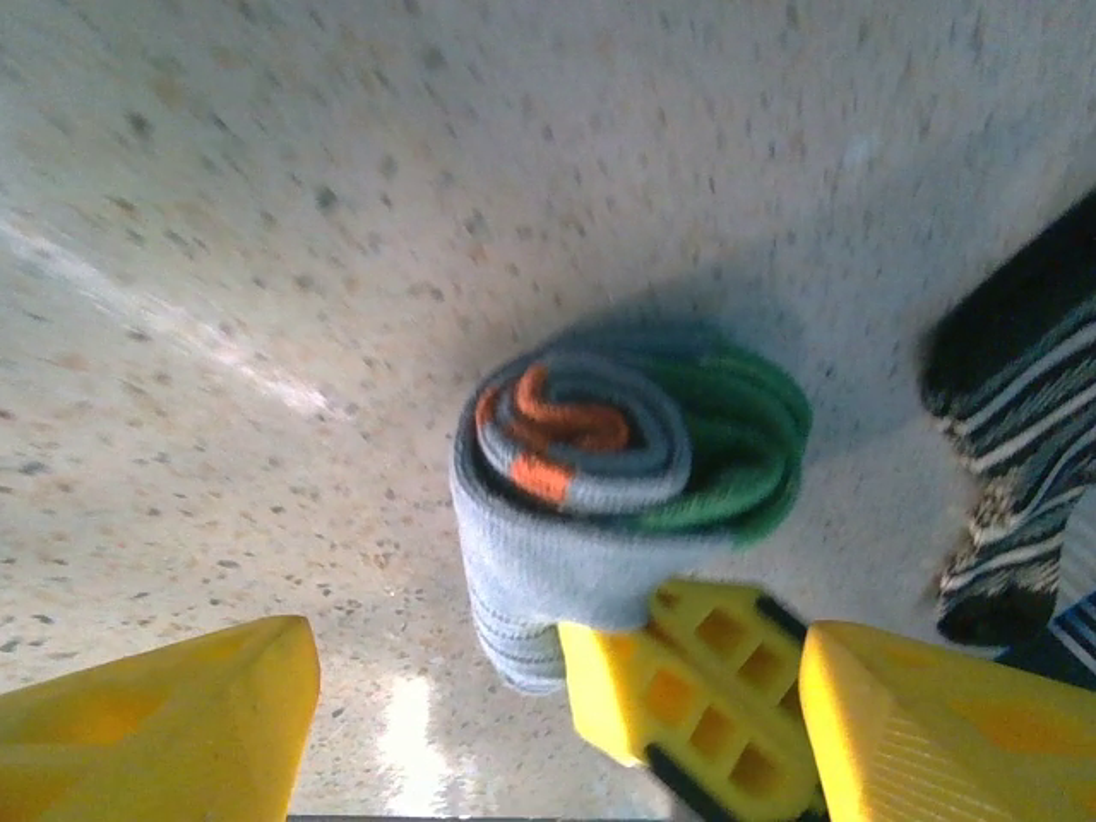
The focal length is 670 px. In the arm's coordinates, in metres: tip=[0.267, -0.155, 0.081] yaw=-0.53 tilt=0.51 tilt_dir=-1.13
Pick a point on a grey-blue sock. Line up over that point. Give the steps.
Grey-blue sock: pixel (600, 497)
Going straight down, the gripper lands at: (416, 361)
Error right in the picture ≈ 0.022 m
Error up in the picture ≈ -0.007 m
Picture right, in the arm's axes = (cos(yaw), sin(yaw)) = (cos(-0.53), sin(-0.53)) = (0.863, -0.506)
Picture up, in the arm's axes = (-sin(yaw), cos(yaw)) = (0.506, 0.863)
Move = error right · picture right + error up · picture up = 0.022 · (0.863, -0.506) + (-0.007) · (0.506, 0.863) = (0.015, -0.017) m
New position = tip + move = (0.267, -0.155) + (0.015, -0.017) = (0.282, -0.172) m
Length of the move = √(0.015² + (-0.017)²) = 0.023 m
Already lined up (within 0.02 m)? 0.023 ≥ 0.02, so no
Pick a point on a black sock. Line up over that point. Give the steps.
Black sock: pixel (1019, 428)
Going straight down, the gripper lands at: (416, 361)
Error right in the picture ≈ 0.230 m
Error up in the picture ≈ -0.100 m
Picture right, in the arm's axes = (cos(yaw), sin(yaw)) = (cos(-0.53), sin(-0.53)) = (0.863, -0.506)
Picture up, in the arm's axes = (-sin(yaw), cos(yaw)) = (0.506, 0.863)
Move = error right · picture right + error up · picture up = 0.230 · (0.863, -0.506) + (-0.100) · (0.506, 0.863) = (0.148, -0.203) m
New position = tip + move = (0.267, -0.155) + (0.148, -0.203) = (0.415, -0.358) m
Length of the move = √(0.148² + (-0.203)²) = 0.251 m
Already lined up (within 0.02 m)? 0.251 ≥ 0.02, so no
